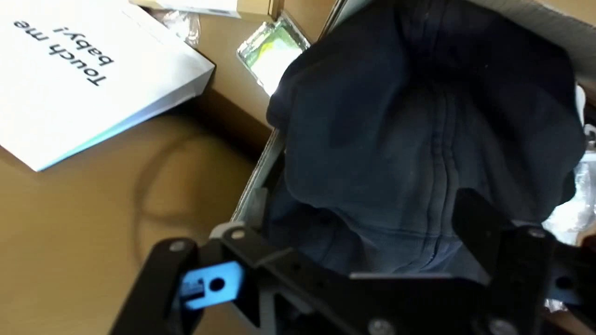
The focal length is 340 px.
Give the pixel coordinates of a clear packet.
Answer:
(274, 51)

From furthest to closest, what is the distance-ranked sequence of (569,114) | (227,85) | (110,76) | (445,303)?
1. (227,85)
2. (110,76)
3. (569,114)
4. (445,303)

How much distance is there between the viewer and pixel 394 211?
0.266 metres

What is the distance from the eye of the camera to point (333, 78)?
9.99 inches

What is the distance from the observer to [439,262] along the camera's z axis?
0.911 feet

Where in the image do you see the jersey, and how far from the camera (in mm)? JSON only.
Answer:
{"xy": [372, 139], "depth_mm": 261}

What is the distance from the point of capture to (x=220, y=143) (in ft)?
1.874

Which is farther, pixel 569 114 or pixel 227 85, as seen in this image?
pixel 227 85

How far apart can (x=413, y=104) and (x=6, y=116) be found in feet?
1.217

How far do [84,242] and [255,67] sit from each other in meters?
0.340

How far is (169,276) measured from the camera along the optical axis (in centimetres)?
9.3

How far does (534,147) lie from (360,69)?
0.188 meters

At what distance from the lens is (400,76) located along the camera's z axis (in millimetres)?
293

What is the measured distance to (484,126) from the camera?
0.326m

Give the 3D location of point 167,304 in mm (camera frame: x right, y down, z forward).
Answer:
(-32, 33, 83)

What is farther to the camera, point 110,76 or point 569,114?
point 110,76

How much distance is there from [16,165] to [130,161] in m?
0.103

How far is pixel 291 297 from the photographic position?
8.7cm

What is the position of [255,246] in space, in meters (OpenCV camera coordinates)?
(-0.014, 0.025, 0.108)
